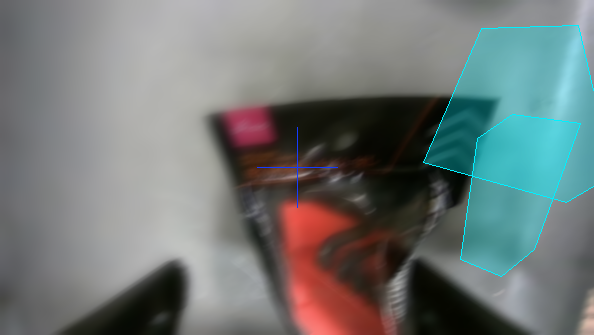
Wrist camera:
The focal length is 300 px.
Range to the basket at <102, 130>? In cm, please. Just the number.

11.4

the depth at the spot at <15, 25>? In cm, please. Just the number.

10.6

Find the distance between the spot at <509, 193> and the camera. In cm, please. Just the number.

10.9

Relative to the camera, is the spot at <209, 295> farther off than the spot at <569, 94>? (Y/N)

Y

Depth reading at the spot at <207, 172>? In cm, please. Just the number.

11.6

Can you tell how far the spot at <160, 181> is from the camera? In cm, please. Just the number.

11.7

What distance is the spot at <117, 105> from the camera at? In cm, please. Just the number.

11.2

